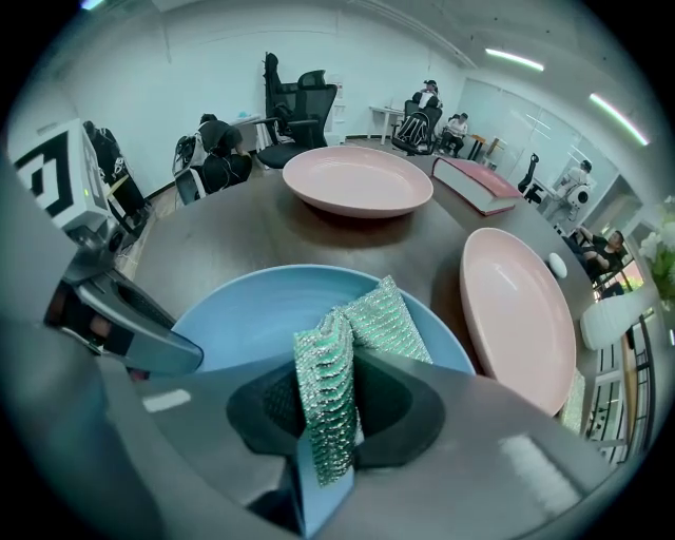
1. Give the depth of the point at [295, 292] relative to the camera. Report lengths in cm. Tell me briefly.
The estimated depth of the point at [295, 292] from the camera is 12.4 centimeters.
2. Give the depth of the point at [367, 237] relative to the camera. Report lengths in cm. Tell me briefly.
The estimated depth of the point at [367, 237] from the camera is 19.4 centimeters.
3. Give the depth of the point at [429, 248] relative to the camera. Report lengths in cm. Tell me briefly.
The estimated depth of the point at [429, 248] from the camera is 19.0 centimeters.
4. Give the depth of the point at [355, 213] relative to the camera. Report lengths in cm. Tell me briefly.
The estimated depth of the point at [355, 213] from the camera is 18.4 centimeters.
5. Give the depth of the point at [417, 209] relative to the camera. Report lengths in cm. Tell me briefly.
The estimated depth of the point at [417, 209] from the camera is 23.7 centimeters.
